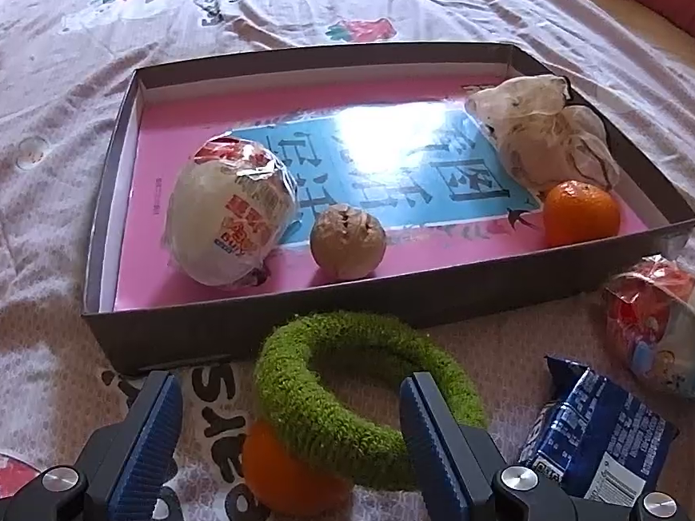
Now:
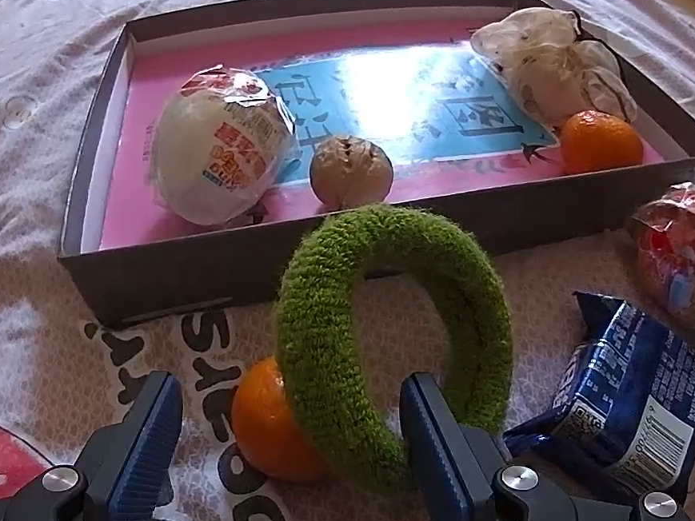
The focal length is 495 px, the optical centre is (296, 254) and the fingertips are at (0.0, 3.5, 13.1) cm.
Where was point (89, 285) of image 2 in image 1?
[107, 338]
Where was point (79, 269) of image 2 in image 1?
[97, 324]
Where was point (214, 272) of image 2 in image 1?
[222, 330]
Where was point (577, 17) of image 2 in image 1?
[567, 82]
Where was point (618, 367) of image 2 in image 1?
[578, 427]
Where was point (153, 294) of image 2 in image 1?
[166, 347]
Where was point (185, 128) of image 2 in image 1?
[198, 199]
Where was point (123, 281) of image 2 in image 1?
[138, 335]
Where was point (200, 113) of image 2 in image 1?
[212, 186]
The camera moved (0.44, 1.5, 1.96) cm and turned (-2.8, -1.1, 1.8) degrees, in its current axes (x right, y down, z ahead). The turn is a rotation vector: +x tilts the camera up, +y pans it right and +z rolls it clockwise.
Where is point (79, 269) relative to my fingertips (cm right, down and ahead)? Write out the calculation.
In image 1: (97, 324)
Lens distortion: too large to triangulate
Estimated depth ~ 15.3 cm
Right of the camera ~ -7.2 cm
Down from the camera ~ 0.5 cm
Offset = (right, down, depth) - fingertips = (-7.2, 0.5, 15.3) - (0.0, 3.5, 13.1) = (-7.2, -3.0, 2.2) cm
If I closed now, would that point be between the fingertips? no
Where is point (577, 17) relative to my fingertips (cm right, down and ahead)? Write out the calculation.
In image 1: (567, 82)
Lens distortion: too large to triangulate
Estimated depth ~ 23.8 cm
Right of the camera ~ 17.0 cm
Down from the camera ~ -14.3 cm
Offset = (right, down, depth) - fingertips = (17.0, -14.3, 23.8) - (0.0, 3.5, 13.1) = (17.0, -17.8, 10.7) cm
If I closed now, would that point be between the fingertips? no
